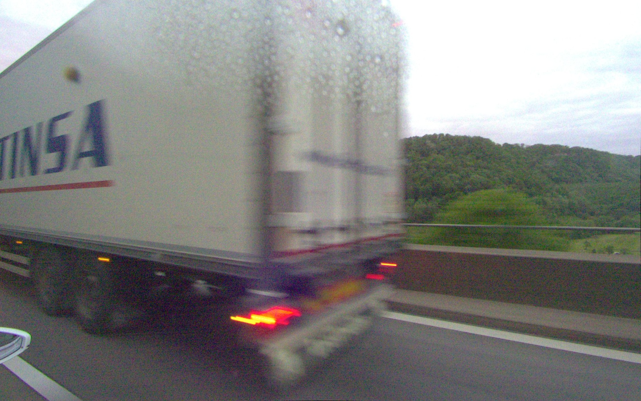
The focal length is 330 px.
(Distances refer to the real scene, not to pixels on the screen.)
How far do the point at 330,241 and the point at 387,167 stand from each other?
2.65 ft

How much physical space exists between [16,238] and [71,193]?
9.87ft

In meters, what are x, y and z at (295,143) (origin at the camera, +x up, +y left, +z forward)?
(0.41, 0.17, 2.23)

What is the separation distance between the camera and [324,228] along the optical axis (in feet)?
6.92

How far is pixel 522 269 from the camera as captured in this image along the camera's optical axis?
477 cm

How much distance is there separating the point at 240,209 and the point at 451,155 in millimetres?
2674

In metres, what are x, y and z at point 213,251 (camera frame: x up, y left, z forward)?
(-0.35, 0.86, 2.63)

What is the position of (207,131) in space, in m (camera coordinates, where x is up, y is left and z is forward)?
(0.60, 0.94, 2.72)

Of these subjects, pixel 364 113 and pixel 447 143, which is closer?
pixel 364 113

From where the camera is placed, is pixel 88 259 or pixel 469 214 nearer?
pixel 88 259

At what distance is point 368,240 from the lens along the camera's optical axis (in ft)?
7.41

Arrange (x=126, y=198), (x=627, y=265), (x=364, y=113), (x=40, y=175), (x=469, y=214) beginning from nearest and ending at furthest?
(x=364, y=113) < (x=126, y=198) < (x=627, y=265) < (x=40, y=175) < (x=469, y=214)

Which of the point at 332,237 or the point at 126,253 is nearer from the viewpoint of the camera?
the point at 332,237

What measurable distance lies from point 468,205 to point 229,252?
21.9 meters

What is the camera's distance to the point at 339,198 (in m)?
2.00

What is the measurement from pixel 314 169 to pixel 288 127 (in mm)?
363

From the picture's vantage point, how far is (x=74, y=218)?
4.20m

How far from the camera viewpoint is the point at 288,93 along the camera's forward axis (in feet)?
7.34

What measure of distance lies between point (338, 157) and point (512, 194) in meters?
19.8

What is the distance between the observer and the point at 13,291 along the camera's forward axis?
20.1 feet

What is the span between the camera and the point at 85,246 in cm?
403

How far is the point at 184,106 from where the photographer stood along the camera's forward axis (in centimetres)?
289

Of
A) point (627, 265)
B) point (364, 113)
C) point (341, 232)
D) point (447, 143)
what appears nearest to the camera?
point (341, 232)
